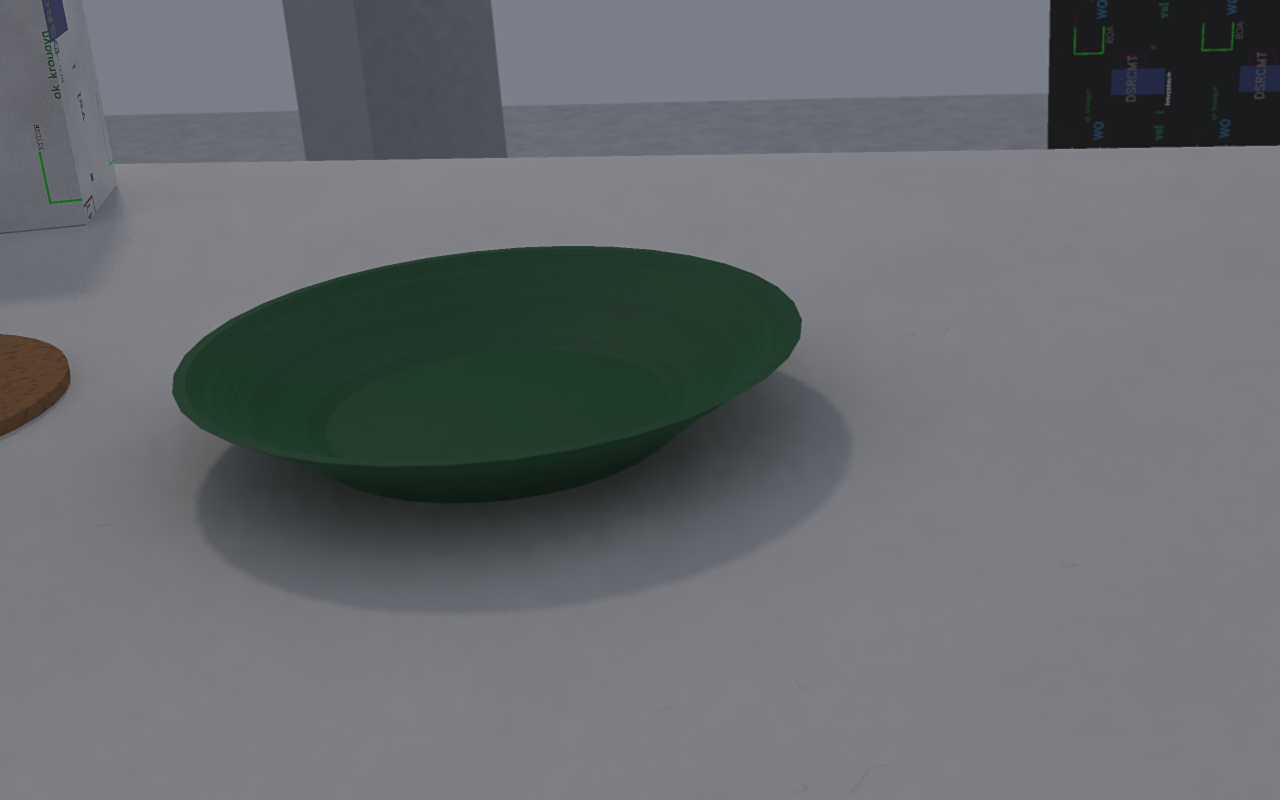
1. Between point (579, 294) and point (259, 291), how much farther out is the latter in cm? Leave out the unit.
7.3
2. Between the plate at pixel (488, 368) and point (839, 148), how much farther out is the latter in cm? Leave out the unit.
383.8
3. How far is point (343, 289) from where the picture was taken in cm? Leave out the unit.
47.0
